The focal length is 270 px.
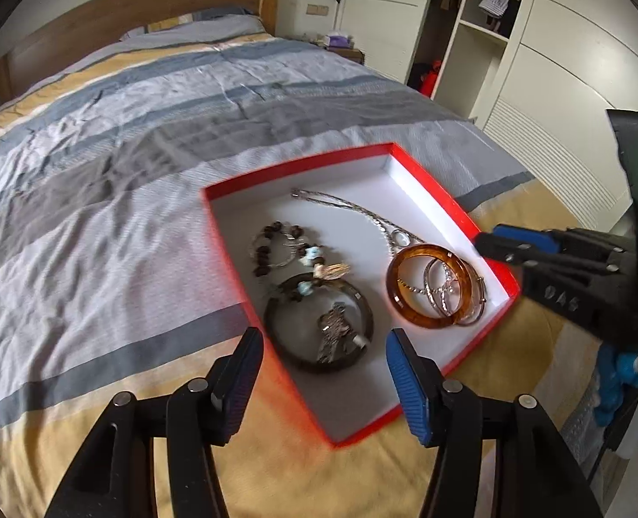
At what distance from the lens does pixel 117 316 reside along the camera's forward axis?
16.3 centimetres

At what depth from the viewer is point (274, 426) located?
0.14 metres

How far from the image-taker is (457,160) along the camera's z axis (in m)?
0.34

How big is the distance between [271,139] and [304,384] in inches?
11.15

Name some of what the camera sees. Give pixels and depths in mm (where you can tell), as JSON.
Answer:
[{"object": "silver watch", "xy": [336, 329], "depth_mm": 179}, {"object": "beaded bracelet", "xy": [280, 246]}]

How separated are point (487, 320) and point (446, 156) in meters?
0.25

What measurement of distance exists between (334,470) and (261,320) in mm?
113

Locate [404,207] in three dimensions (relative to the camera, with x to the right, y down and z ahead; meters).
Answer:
(0.089, -0.053, 0.267)

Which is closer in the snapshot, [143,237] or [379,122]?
[143,237]

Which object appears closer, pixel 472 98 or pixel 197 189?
pixel 197 189

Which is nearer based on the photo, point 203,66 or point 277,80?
point 277,80

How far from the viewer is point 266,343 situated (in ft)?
0.48

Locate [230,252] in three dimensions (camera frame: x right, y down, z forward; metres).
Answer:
(-0.070, -0.006, 0.208)

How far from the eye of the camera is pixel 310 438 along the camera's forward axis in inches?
5.55

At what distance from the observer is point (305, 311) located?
0.626ft

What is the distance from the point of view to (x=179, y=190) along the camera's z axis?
248 millimetres

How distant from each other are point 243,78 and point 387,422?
656 millimetres

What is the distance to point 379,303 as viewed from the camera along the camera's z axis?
20.4 cm
